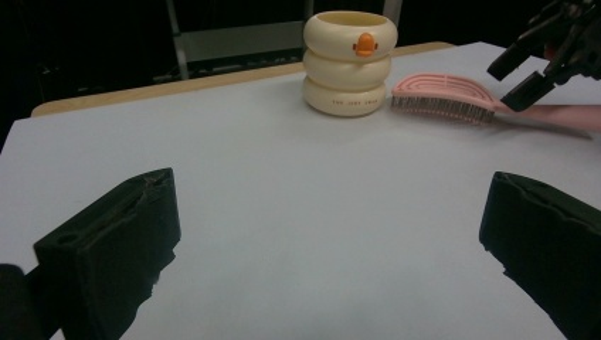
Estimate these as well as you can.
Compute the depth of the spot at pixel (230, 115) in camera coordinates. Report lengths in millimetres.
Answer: Maybe 362 millimetres.
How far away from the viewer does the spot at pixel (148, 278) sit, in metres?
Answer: The camera is 0.073 metres from the spot at pixel (148, 278).
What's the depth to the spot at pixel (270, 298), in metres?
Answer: Maybe 0.180 metres.
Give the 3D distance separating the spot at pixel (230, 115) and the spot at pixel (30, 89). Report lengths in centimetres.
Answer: About 121.6 centimetres, straight-line.
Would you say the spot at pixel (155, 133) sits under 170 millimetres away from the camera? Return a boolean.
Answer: false
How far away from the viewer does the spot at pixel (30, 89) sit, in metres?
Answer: The spot at pixel (30, 89) sits about 1.128 metres away.
